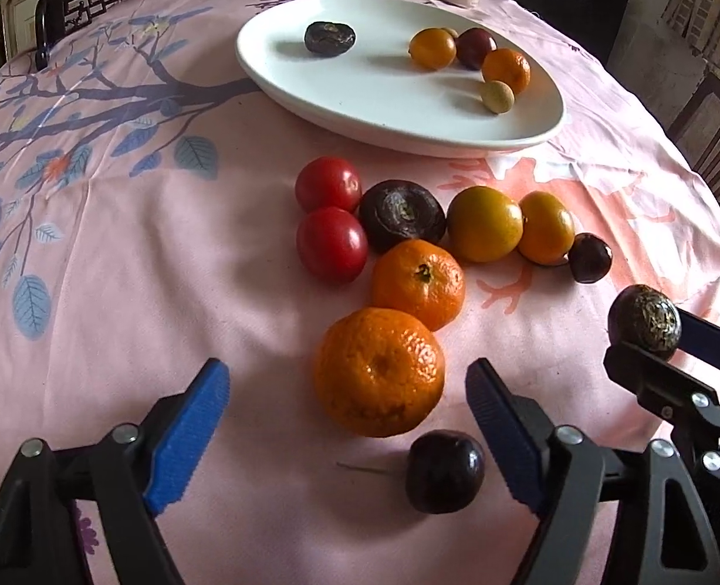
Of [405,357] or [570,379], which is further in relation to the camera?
[570,379]

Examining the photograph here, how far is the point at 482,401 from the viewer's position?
0.342 ft

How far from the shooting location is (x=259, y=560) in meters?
0.099

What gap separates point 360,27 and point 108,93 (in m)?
0.238

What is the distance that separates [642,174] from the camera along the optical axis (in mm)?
239

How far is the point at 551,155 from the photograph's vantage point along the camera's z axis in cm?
22.7

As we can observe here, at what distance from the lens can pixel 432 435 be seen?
0.115 meters

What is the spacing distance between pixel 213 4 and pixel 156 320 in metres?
0.414

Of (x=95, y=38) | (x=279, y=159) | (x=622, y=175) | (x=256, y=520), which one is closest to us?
(x=256, y=520)

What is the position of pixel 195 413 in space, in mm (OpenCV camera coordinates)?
(-43, 33, 85)

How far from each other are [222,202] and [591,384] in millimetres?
207

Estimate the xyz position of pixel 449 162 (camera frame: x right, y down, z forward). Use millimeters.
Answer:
(55, -78, 205)

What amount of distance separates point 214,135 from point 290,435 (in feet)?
0.576

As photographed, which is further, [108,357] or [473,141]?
[473,141]

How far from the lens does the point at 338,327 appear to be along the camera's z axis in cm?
11.8

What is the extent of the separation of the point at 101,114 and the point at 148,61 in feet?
0.282

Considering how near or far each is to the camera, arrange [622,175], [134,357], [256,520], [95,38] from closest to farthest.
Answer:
1. [256,520]
2. [134,357]
3. [622,175]
4. [95,38]

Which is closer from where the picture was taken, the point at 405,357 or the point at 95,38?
the point at 405,357

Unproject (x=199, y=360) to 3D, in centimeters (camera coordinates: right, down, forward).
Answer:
(-6.4, 2.8, 13.3)

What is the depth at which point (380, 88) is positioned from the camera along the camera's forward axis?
22.8 cm

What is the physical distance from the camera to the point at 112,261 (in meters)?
0.146

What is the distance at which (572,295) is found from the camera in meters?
0.172

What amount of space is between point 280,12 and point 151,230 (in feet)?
0.750
